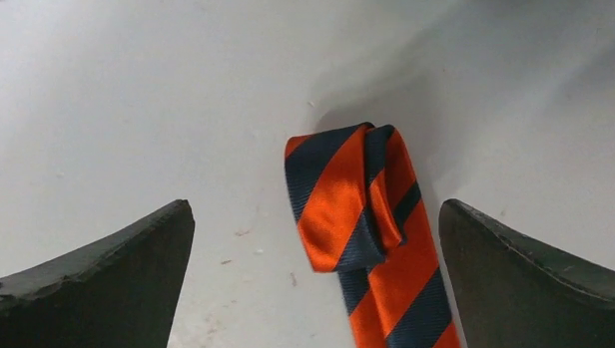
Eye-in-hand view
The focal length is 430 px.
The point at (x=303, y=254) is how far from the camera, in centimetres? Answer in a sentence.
The z-distance from the camera to the point at (x=303, y=254) is 22.2 centimetres.

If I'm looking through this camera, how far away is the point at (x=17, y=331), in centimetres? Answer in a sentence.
The camera sees the point at (x=17, y=331) at a depth of 6.6 centimetres.

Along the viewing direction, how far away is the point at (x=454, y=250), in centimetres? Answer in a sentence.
In camera coordinates, the point at (x=454, y=250) has a depth of 13.3 centimetres.

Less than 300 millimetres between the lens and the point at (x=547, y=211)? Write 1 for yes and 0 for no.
1

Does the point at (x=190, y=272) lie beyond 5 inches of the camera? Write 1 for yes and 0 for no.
1

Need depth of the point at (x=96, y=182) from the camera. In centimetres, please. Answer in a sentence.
In camera coordinates, the point at (x=96, y=182) has a depth of 24.5 centimetres.

